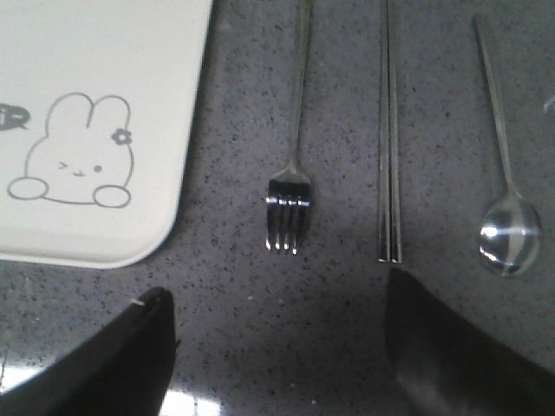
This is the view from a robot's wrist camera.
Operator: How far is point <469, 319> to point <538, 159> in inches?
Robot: 4 inches
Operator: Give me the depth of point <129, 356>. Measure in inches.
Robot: 3 inches
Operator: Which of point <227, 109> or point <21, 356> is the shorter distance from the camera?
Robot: Point <21, 356>
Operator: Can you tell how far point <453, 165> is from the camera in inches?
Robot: 10 inches
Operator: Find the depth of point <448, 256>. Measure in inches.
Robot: 10 inches
